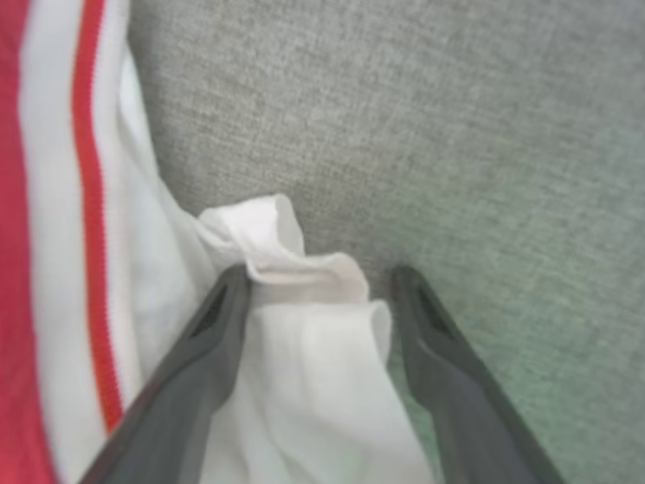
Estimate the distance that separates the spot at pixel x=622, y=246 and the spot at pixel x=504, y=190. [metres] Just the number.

0.028

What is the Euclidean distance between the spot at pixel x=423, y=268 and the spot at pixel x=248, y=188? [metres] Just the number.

0.042

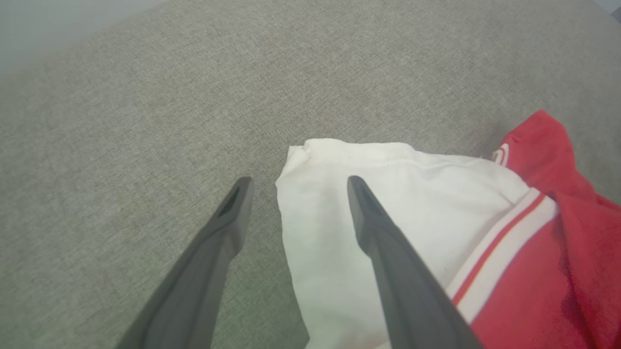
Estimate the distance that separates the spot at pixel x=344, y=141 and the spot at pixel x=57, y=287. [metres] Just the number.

0.176

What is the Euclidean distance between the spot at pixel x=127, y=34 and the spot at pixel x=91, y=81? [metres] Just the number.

0.050

